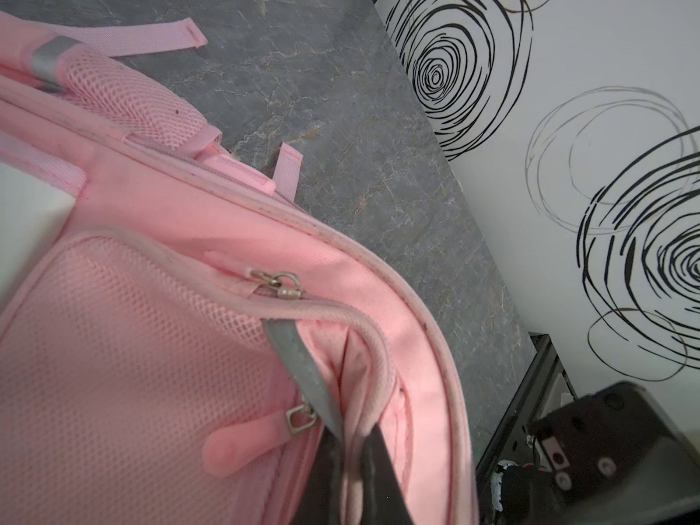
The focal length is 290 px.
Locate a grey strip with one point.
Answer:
(305,364)

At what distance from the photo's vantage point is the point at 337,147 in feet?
1.24

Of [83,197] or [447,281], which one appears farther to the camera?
[447,281]

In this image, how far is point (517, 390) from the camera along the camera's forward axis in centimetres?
45.7

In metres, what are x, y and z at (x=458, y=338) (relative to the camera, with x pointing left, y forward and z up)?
(-0.152, 0.408, -0.100)

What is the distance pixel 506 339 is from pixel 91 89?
1.800 ft

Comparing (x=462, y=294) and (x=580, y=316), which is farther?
(x=580, y=316)

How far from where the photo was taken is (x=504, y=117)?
515 millimetres

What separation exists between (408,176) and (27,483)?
17.83 inches

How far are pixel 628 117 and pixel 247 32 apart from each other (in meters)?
0.52

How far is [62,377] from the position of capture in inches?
4.77

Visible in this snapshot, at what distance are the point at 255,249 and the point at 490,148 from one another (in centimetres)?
55.1

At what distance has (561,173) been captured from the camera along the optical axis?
479mm

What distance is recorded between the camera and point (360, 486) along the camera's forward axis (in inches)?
2.92

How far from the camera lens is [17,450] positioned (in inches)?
4.48

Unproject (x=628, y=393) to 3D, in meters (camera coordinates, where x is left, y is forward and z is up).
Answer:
(-0.134, 0.139, -0.059)

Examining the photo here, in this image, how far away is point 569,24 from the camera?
426 millimetres

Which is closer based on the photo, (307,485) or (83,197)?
(307,485)
